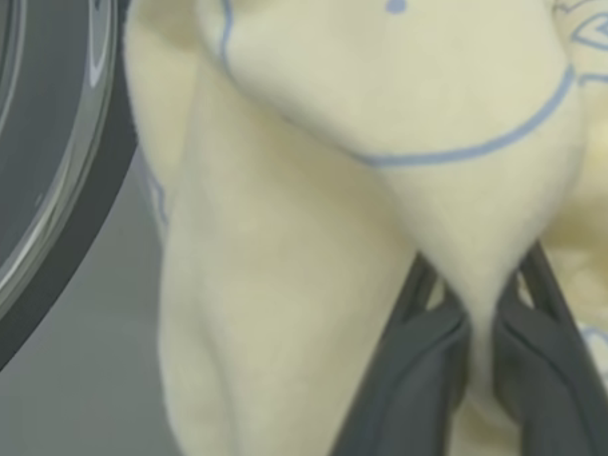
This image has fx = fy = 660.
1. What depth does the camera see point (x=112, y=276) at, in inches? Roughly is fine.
Somewhere near 28 in.
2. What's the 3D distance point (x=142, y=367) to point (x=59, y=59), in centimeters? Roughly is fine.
Estimated: 41 cm.
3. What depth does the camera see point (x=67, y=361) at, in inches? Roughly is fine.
The depth is 26 in.
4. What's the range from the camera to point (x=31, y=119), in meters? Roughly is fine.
The camera is 0.29 m from point (x=31, y=119).
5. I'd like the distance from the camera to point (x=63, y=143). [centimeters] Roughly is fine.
Roughly 27 cm from the viewpoint.
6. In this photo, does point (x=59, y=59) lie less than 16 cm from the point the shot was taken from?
nope
